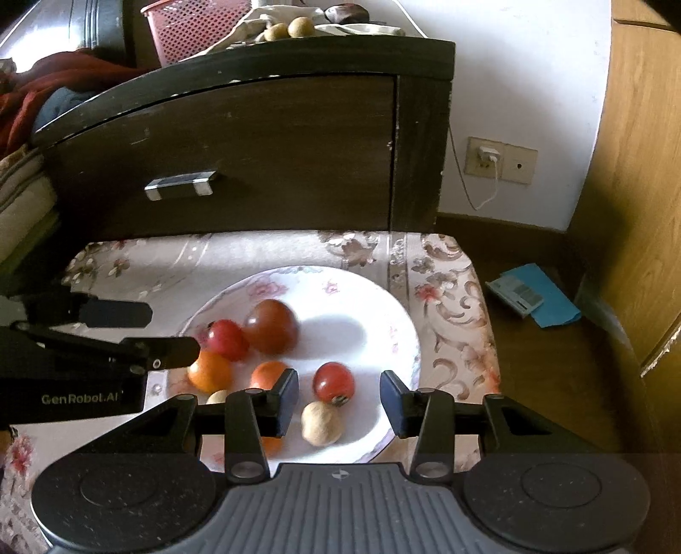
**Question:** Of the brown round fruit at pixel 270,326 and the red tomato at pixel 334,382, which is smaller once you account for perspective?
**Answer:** the red tomato

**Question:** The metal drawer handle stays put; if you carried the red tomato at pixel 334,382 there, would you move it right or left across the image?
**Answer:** left

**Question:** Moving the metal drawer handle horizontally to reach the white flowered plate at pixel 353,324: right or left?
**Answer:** right

